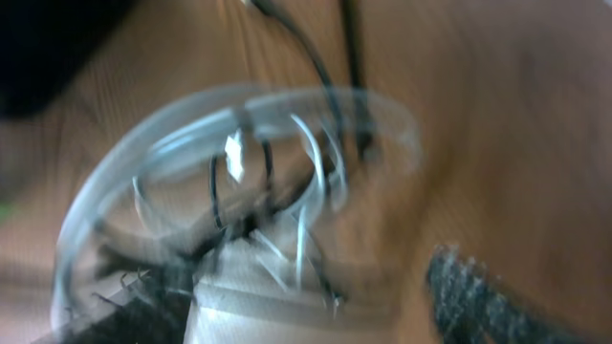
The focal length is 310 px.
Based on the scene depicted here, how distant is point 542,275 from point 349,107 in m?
0.22

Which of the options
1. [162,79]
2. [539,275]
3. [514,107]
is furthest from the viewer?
[162,79]

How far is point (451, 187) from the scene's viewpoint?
27.3 centimetres

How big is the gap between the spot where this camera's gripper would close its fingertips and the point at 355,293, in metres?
0.19

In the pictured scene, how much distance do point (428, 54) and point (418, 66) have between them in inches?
0.65

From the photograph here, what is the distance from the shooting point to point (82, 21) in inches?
15.43

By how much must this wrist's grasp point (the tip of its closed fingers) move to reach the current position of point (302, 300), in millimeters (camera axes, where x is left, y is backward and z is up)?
(0, -175, -78)

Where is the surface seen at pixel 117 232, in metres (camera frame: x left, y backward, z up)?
(0.192, -0.318, -0.064)

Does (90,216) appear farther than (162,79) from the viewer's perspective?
No

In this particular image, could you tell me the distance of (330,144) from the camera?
11.96 inches

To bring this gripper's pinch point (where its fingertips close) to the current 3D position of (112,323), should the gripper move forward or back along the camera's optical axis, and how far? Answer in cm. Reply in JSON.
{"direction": "back", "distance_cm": 3.6}

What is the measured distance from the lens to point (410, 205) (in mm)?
275

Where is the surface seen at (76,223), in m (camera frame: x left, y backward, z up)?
(0.243, -0.330, -0.056)

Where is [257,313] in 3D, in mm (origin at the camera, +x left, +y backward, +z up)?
(40, -273, -127)

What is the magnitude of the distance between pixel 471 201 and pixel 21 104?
0.53 m

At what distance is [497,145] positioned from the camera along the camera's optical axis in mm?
276

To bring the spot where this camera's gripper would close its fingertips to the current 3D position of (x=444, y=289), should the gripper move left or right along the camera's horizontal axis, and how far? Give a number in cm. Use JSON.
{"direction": "right", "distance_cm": 3.8}

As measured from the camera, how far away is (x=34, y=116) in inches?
15.02

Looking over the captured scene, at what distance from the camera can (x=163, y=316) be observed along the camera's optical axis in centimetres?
7.6

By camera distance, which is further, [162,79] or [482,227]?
[162,79]

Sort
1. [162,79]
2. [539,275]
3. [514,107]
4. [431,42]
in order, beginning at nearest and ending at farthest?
[539,275] < [514,107] < [431,42] < [162,79]

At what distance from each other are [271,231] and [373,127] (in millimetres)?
139

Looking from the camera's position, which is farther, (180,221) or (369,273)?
(180,221)

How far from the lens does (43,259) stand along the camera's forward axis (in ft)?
1.07

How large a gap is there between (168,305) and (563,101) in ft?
1.14

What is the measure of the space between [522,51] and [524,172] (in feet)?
0.40

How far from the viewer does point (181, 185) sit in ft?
1.05
